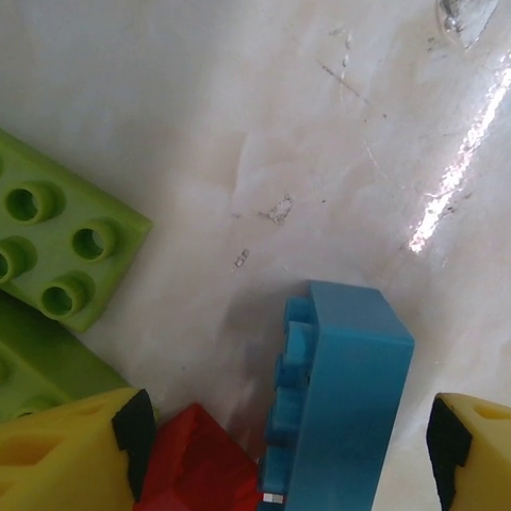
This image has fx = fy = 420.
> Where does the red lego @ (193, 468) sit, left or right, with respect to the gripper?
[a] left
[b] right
a
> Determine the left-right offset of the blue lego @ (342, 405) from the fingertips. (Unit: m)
0.010 m right.
